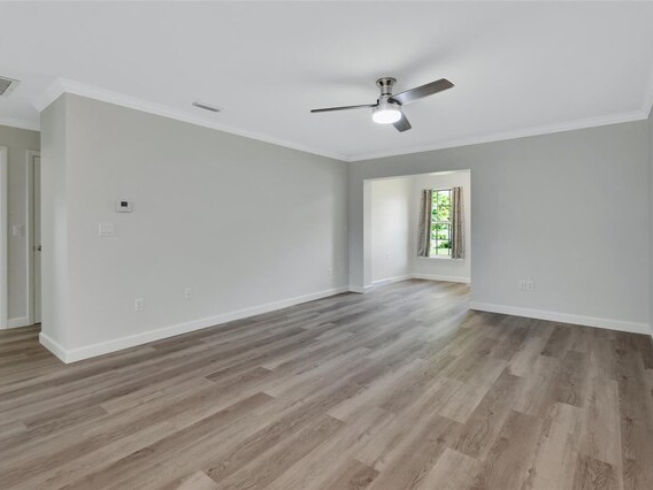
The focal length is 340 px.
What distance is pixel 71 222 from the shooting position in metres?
3.22

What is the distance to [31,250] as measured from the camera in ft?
14.7

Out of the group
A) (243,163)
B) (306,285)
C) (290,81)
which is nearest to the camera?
(290,81)

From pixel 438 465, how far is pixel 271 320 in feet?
10.1

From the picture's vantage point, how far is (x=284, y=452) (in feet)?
6.20

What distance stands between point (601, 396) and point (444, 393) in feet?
3.68

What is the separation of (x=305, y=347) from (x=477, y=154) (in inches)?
144

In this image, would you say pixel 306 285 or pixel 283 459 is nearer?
pixel 283 459

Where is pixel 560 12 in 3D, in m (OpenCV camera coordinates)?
(1.44, -1.43, 2.07)

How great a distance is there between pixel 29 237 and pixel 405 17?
4.98 m

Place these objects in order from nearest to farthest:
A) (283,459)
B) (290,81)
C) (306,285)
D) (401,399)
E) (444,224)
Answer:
(283,459), (401,399), (290,81), (306,285), (444,224)

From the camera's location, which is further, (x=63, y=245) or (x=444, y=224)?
(x=444, y=224)

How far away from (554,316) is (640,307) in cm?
87

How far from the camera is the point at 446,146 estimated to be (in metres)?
5.21

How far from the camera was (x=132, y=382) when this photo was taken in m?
2.79

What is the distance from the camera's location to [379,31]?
7.55ft

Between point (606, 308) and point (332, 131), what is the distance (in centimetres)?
408

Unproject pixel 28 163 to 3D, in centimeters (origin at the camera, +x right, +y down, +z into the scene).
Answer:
(-369, -100, 440)

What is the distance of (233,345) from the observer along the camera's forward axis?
3607 millimetres

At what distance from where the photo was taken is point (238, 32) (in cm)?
236

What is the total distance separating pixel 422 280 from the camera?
805 centimetres

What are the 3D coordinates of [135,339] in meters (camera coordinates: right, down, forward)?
(-1.97, 0.98, 3.62)

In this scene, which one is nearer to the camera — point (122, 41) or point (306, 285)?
point (122, 41)
